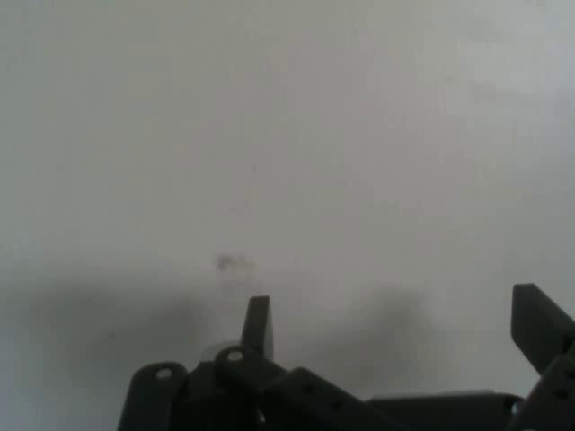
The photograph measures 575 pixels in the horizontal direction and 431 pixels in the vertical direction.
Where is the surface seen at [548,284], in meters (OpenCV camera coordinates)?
(0.118, 0.032, 0.251)

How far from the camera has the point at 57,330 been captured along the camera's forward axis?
0.251 m

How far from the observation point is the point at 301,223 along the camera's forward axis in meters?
0.246

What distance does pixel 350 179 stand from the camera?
0.244m

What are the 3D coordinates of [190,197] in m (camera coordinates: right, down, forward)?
(-0.045, -0.008, 0.244)

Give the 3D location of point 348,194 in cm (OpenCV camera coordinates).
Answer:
(2.6, -0.9, 24.5)

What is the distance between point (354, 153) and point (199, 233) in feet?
0.258

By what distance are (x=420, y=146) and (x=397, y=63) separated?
3.8 cm

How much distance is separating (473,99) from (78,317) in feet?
0.664

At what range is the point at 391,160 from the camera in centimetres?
24.3

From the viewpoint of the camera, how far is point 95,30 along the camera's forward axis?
236 mm

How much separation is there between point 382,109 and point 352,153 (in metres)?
0.023

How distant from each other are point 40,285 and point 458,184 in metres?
0.194

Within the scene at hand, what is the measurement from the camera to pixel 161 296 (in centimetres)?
25.0

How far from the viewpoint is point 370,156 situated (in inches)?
9.57

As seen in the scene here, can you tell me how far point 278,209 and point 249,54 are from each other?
0.069m

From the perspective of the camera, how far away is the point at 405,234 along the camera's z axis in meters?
0.247

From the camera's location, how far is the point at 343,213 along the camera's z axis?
0.246 m
